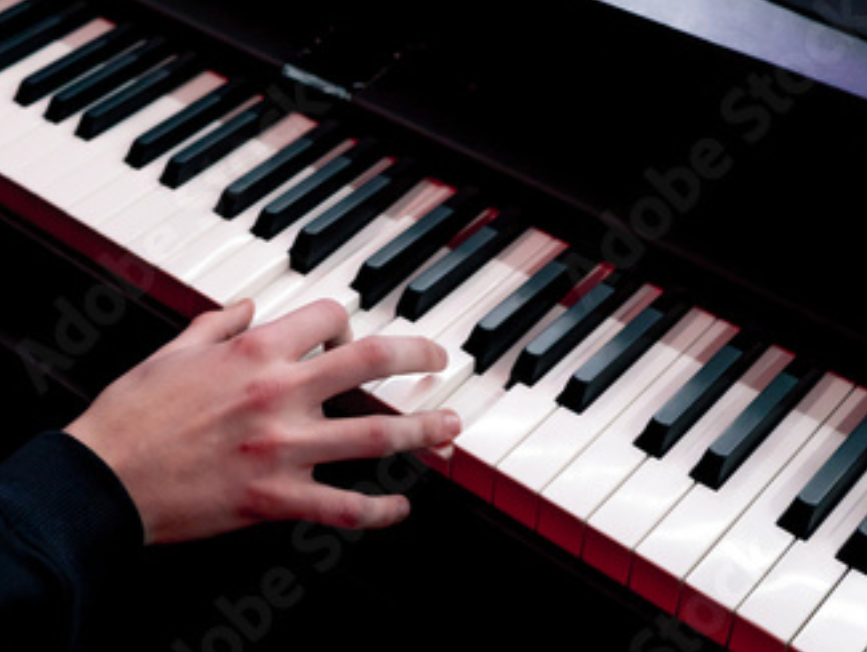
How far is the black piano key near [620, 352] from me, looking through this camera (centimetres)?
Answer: 100.4 centimetres
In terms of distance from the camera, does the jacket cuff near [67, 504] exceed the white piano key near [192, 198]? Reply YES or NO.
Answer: NO
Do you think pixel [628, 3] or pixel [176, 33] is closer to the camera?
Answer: Pixel [628, 3]
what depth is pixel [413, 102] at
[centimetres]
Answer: 112.9 centimetres
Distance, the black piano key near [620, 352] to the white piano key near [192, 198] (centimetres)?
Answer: 25.9 centimetres
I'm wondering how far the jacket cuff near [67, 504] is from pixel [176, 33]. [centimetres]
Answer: 36.6 centimetres
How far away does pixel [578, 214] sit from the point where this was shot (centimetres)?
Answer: 105.4 centimetres
